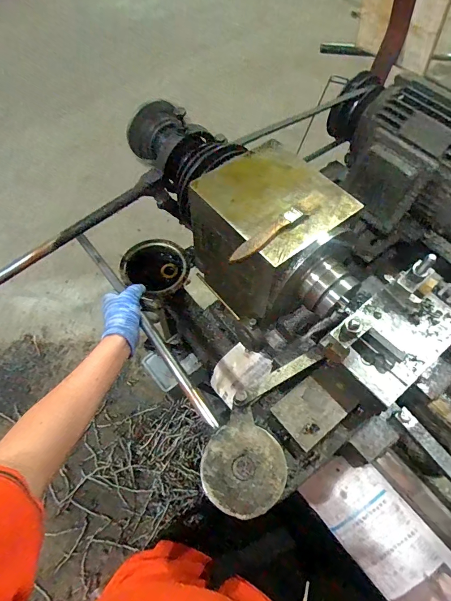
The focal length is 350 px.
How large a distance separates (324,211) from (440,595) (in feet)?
1.739

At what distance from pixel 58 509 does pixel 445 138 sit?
1.418m

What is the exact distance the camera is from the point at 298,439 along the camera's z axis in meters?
0.436

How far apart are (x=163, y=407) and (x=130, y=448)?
0.583 feet

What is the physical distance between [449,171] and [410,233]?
14.0cm

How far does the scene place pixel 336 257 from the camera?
69.3cm

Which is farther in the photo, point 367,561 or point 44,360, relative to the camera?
point 44,360

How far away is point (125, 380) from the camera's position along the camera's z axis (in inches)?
55.07

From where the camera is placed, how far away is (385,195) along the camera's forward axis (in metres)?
0.596

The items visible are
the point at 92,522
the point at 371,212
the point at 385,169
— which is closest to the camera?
the point at 385,169

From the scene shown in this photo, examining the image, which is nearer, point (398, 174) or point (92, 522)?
point (398, 174)

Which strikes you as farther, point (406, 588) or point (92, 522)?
point (92, 522)

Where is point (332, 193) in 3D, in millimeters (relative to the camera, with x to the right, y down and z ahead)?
(139, -139, 461)

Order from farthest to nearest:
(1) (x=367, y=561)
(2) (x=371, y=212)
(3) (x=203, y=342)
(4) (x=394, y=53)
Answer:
(4) (x=394, y=53)
(3) (x=203, y=342)
(2) (x=371, y=212)
(1) (x=367, y=561)

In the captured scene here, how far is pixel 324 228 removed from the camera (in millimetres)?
439

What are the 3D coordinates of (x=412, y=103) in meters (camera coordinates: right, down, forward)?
(0.315, -0.331, 0.597)

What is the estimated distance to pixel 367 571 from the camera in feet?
1.634

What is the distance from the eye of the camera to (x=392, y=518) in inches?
19.82

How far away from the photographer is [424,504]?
0.437 m

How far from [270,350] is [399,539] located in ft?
1.052

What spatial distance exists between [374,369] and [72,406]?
0.378 metres

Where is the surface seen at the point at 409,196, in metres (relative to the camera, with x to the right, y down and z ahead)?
(0.301, -0.170, 0.579)

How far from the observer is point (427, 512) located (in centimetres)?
43.3
